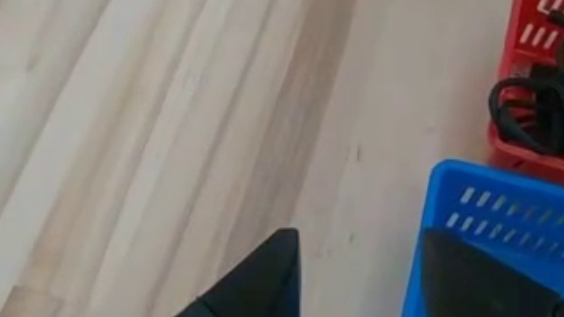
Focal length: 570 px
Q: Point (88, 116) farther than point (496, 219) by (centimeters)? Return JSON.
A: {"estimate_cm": 6.0}
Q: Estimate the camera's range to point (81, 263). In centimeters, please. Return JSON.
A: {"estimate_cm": 28.1}
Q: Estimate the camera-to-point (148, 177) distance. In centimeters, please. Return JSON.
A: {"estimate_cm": 30.0}
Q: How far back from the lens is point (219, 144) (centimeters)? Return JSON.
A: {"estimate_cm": 30.7}
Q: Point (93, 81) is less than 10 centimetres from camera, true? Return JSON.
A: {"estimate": false}
